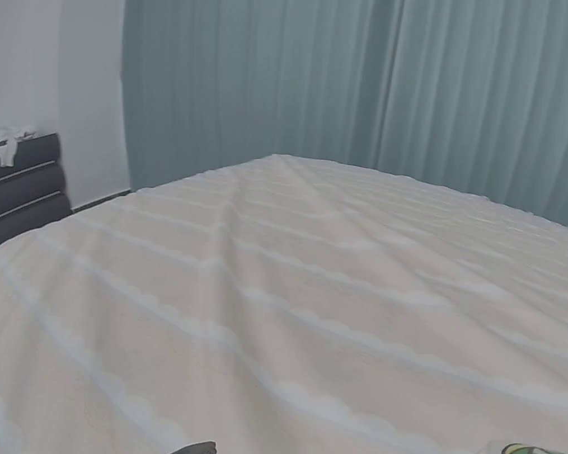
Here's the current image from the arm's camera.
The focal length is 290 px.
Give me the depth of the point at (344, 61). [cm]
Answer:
118.7 centimetres
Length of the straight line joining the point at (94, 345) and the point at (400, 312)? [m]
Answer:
0.252 metres
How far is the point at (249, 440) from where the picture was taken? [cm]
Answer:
12.1 centimetres
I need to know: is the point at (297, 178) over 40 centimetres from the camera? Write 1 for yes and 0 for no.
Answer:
1
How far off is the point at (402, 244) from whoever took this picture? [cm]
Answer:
37.2 centimetres
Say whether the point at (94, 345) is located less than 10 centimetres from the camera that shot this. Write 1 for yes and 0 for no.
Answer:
0
